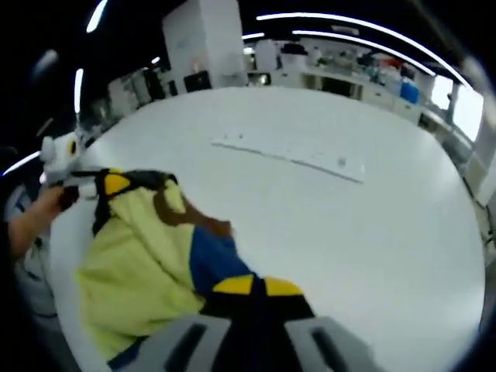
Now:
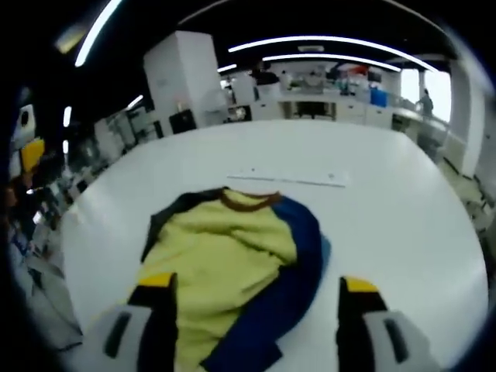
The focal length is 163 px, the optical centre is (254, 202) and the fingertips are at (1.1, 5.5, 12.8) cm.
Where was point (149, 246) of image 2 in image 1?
[101, 223]
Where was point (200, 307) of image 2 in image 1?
[108, 319]
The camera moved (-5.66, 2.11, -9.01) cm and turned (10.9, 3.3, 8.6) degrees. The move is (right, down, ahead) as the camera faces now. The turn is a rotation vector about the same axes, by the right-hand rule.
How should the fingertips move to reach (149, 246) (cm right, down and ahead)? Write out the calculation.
In image 1: (101, 223)
Lens distortion: too large to triangulate
Depth ≈ 26.2 cm
Right of the camera ≈ -20.5 cm
Down from the camera ≈ 8.6 cm
From the fingertips = (right, down, depth) − fingertips = (-20.5, 8.6, 26.2) − (1.1, 5.5, 12.8) = (-21.6, 3.1, 13.4) cm
Between the fingers? no
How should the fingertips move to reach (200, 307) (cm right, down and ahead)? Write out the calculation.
In image 1: (108, 319)
Lens distortion: too large to triangulate
Depth ≈ 14.2 cm
Right of the camera ≈ -5.9 cm
Down from the camera ≈ 11.3 cm
From the fingertips = (right, down, depth) − fingertips = (-5.9, 11.3, 14.2) − (1.1, 5.5, 12.8) = (-7.0, 5.8, 1.4) cm
Between the fingers? no
